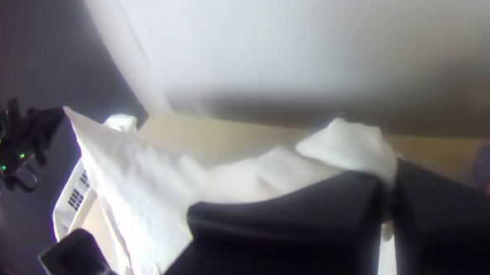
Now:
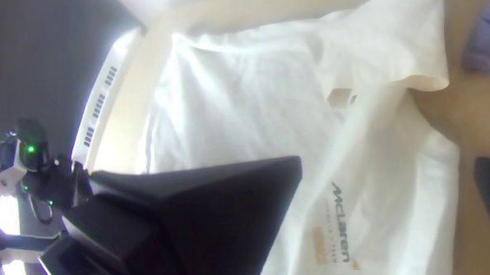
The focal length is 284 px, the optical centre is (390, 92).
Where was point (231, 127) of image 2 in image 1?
hidden
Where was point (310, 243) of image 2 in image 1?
out of view
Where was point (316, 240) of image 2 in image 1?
out of view
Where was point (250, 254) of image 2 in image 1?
on the gripper
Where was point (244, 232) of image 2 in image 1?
on the gripper
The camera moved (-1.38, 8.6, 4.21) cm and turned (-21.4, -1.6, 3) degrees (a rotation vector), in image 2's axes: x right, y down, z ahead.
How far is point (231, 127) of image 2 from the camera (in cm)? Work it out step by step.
Same point in image 1: hidden, so can't triangulate
Depth by eye ~ 35.4 cm
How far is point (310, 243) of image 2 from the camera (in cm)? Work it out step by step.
Same point in image 1: out of view, so can't triangulate
Depth by eye ~ 25.9 cm
